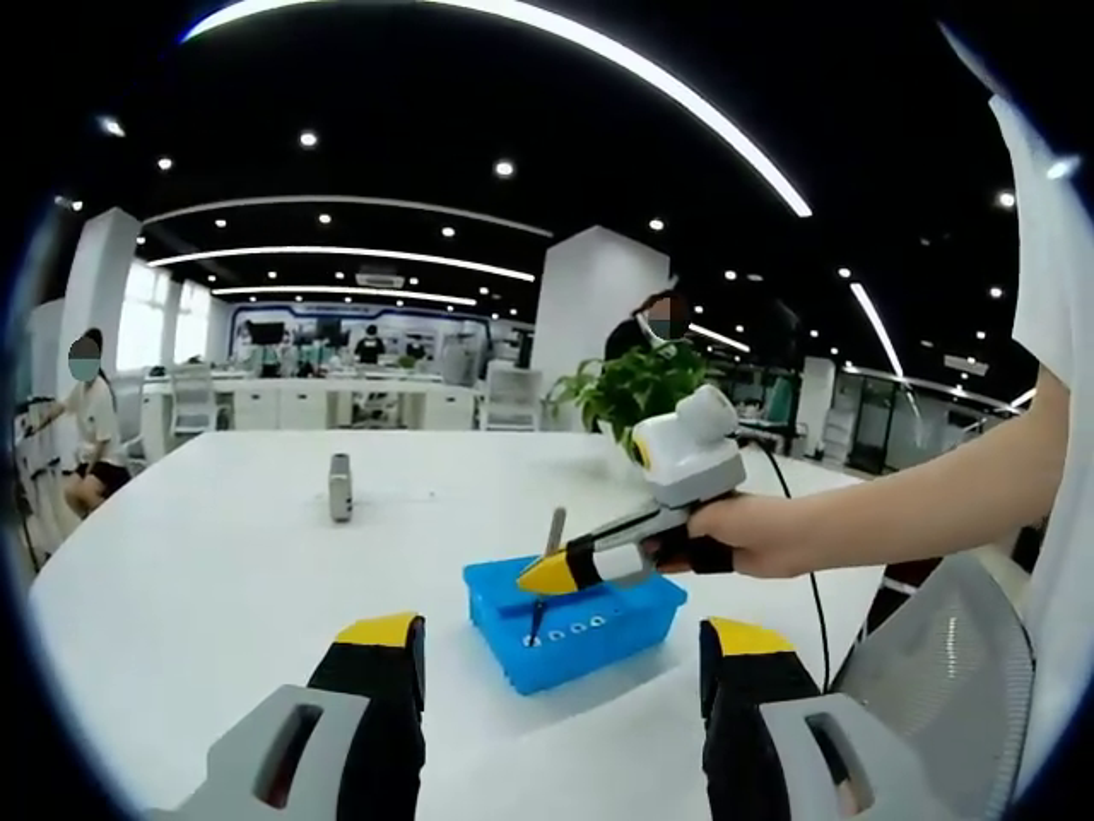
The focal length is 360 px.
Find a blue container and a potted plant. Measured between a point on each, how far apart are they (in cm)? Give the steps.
Blue container: at (636, 625), depth ≈ 25.6 cm
Potted plant: at (640, 385), depth ≈ 70.8 cm
Gap in the image plane ≈ 27.8 cm
Depth gap = 70.8 - 25.6 = 45.2 cm
Distance = √(gap in the image plane² + depth gap²) = √(27.8² + 45.2²) = 53.1 cm
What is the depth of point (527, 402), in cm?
292.1
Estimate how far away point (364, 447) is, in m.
0.806
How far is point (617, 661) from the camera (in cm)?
26.2
